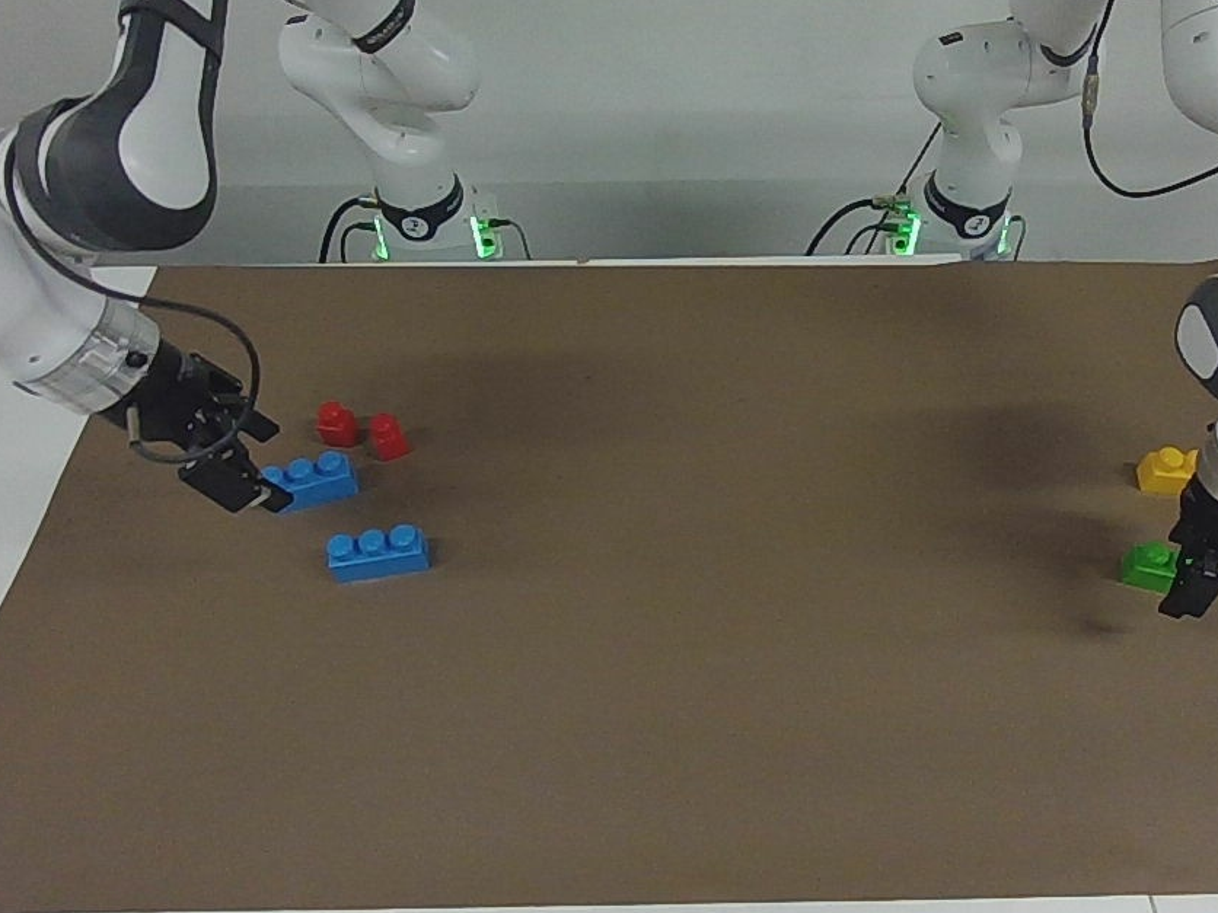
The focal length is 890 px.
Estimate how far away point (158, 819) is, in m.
0.81
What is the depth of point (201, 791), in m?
0.83
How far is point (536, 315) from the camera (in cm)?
118.6
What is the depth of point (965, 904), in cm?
78.3
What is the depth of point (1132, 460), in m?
1.06
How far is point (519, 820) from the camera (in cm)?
82.2
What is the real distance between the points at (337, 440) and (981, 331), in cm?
81.6
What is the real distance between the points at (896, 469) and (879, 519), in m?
0.07
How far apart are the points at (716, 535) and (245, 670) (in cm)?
50.0
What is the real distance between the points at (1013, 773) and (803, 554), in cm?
29.9
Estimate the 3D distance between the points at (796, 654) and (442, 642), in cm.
36.4
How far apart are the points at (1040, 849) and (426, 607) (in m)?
0.64
